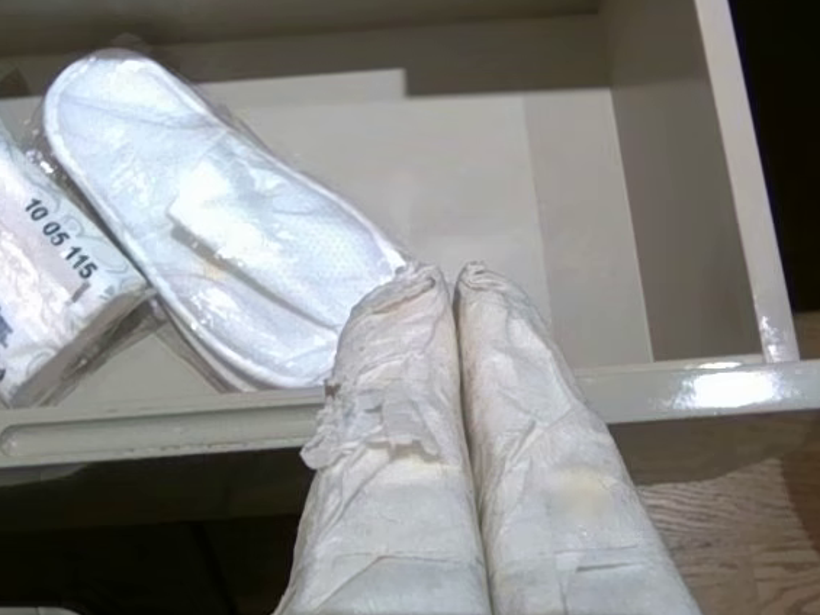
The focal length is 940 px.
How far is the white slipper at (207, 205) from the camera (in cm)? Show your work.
Actual span ≈ 9.7 cm
Edges: (151, 282), (256, 141)
Span in pixels = √((256 − 151)² + (282 − 141)²) = 176 px
Distance = focal length × actual span ÷ span in pixels = 940 × 9.7 ÷ 176 = 51.8 cm
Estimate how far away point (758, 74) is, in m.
1.022
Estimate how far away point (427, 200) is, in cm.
55.2
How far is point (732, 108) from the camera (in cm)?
40.0
